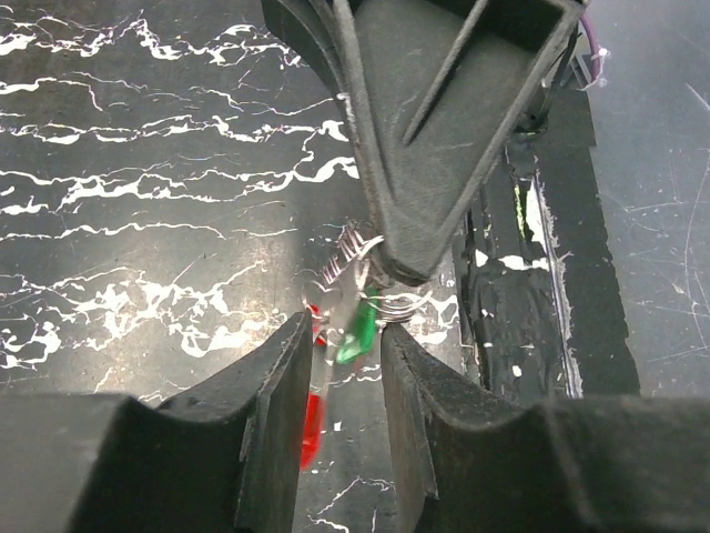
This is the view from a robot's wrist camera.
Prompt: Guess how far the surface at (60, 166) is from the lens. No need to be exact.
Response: 37cm from the camera.

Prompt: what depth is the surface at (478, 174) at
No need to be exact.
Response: It's roughly 11cm from the lens.

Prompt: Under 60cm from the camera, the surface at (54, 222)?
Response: Yep

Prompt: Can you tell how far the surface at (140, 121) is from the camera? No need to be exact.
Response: It's roughly 39cm from the lens.

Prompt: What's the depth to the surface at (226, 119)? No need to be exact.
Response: Looks like 40cm.

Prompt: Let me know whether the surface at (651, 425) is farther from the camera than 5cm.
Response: Nope

